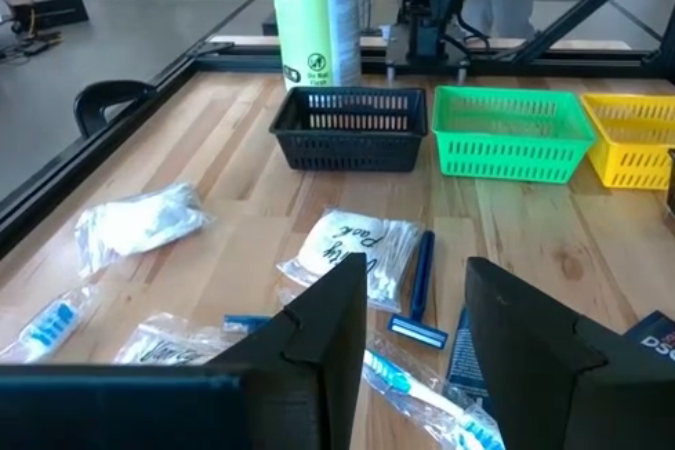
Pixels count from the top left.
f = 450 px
Measured along the approach axis, the fingertips are short of the blue razor near column 418, row 291 by 0.196 m.
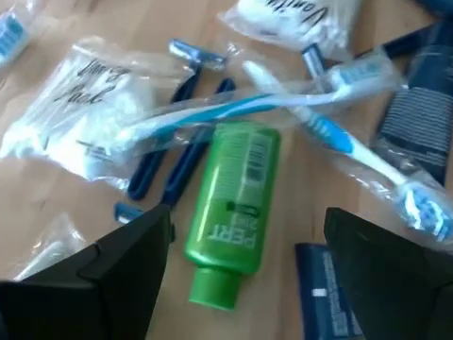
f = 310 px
Measured along the approach axis, the fingertips are short of the wrapped toothbrush by 0.083 m.
